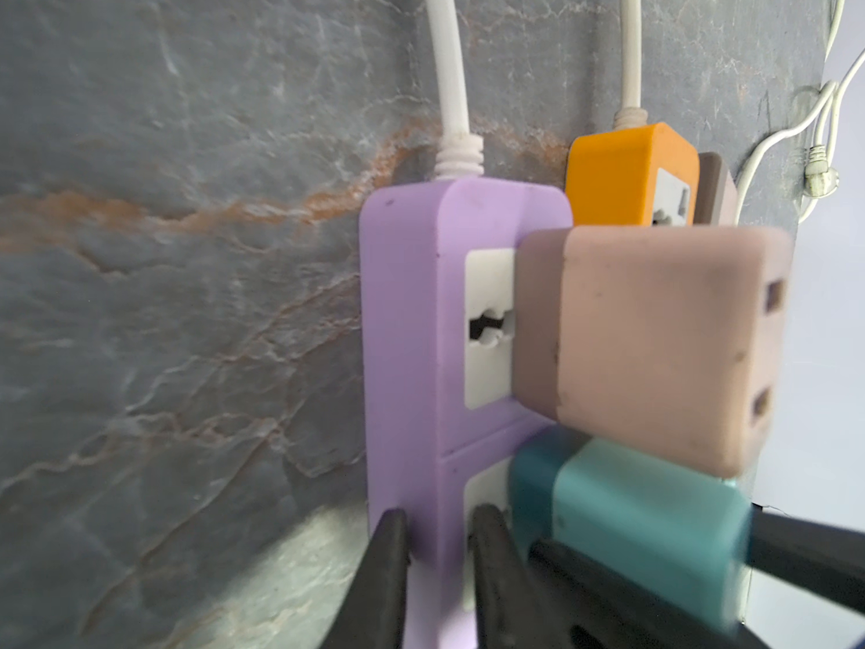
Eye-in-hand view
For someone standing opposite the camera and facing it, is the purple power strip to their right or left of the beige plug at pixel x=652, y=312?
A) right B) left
A) right

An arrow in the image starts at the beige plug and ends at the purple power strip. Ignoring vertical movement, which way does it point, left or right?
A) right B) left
B) left

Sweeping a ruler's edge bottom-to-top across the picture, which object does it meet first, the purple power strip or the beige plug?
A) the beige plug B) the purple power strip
B) the purple power strip

